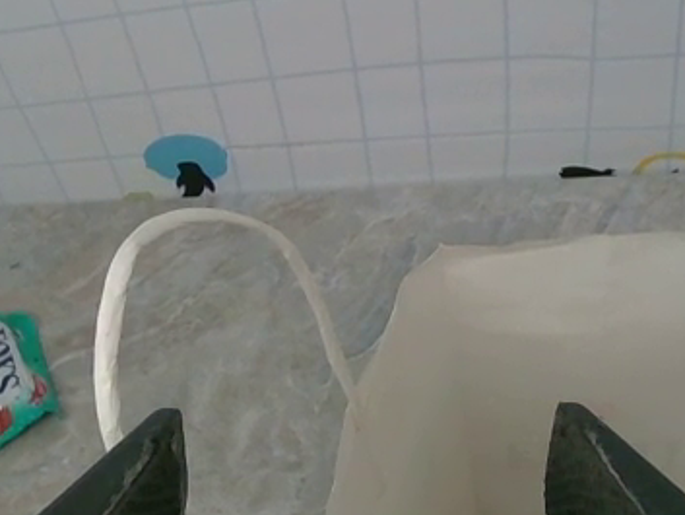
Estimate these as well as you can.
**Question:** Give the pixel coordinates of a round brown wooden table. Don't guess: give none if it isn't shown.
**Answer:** none

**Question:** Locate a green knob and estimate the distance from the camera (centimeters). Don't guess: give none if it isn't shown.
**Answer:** none

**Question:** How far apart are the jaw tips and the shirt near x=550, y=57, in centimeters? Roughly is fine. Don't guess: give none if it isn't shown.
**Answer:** none

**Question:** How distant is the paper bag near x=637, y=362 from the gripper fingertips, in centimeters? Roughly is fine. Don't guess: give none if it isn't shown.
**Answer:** About 22 cm.

